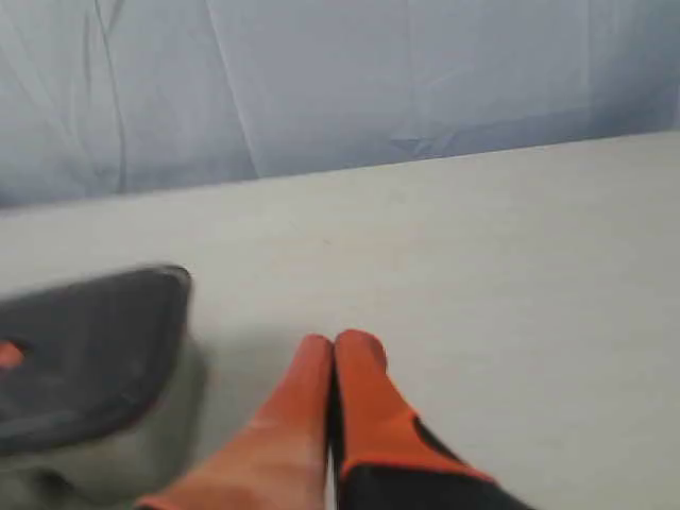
Roughly how much farther back than the lid at (86, 352) is the spot at (425, 313), in millimeters?
76 mm
Roughly how much farther back than the spot at (310, 413) is the spot at (525, 58), in millimeters?
566 mm
Roughly how much farther back than the spot at (142, 398) is the spot at (287, 205), in millimeters?
309 mm
Roughly how much farther back than the spot at (242, 355) is the spot at (293, 115), in millimeters?
299 mm
distance the spot at (287, 205) and the lid at (86, 352)
Answer in millimeters.
310 mm
